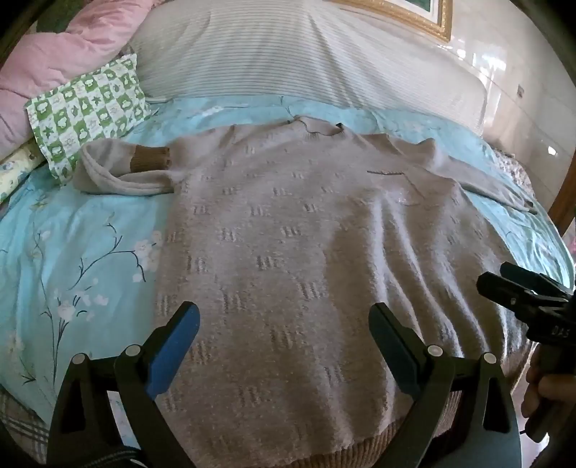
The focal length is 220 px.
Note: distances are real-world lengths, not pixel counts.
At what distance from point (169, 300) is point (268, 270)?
95mm

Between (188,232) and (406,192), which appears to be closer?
(188,232)

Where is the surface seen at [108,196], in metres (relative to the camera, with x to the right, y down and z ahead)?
(-0.267, -0.070, 0.255)

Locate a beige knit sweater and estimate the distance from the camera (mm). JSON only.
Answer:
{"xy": [288, 234], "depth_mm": 232}

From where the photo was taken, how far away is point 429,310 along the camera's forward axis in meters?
0.18

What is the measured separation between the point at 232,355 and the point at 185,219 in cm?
16.0

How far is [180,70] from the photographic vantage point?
17.06 inches

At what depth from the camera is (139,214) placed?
25.1cm

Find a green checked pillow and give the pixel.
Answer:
(90, 111)

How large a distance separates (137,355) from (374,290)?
0.19 meters

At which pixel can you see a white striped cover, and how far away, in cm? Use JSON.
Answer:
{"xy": [288, 53], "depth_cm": 45.5}

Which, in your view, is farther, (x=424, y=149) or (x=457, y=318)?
(x=424, y=149)

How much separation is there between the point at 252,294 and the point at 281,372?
7.0cm

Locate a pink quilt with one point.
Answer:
(46, 60)

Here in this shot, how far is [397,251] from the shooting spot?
0.741 ft

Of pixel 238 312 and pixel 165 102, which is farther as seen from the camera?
pixel 165 102

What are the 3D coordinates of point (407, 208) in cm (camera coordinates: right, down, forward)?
(18.3, -5.0, 29.0)

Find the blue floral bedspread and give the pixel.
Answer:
(90,234)

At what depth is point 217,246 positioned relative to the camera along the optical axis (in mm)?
213

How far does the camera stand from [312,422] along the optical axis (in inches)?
4.52

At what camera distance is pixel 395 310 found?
0.589 feet

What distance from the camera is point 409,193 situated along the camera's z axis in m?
0.32
